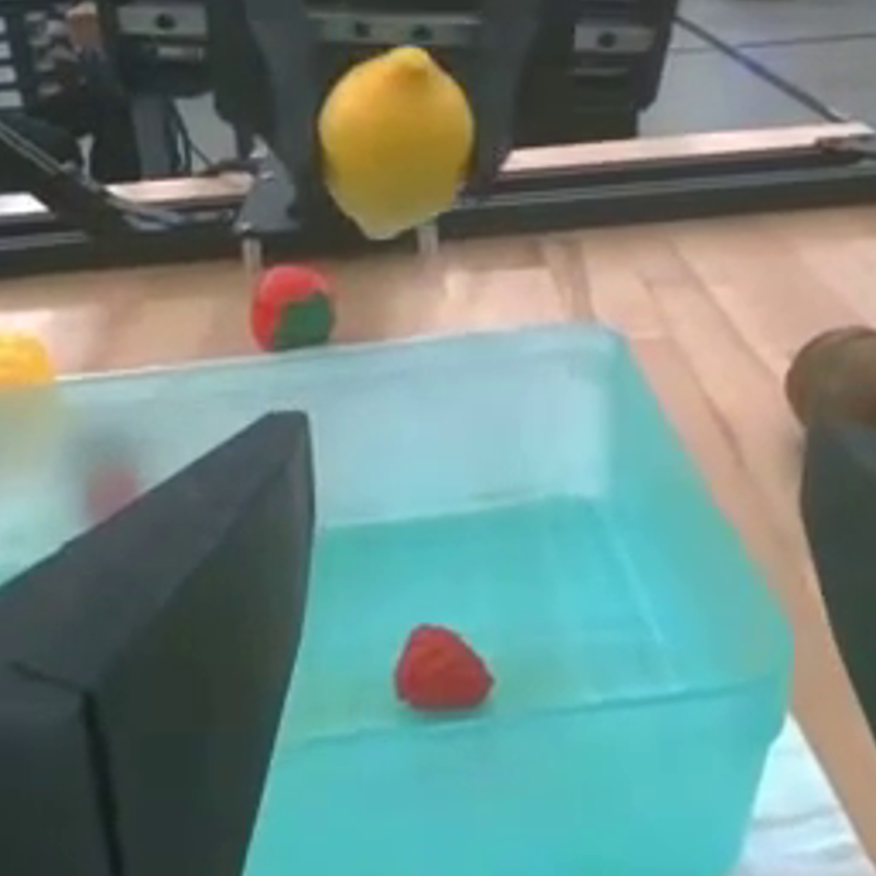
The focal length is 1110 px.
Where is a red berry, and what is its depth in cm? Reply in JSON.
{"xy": [446, 682], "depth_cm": 30.9}
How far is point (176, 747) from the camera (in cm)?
6.8
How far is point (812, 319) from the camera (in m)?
0.552
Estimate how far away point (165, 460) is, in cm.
39.9
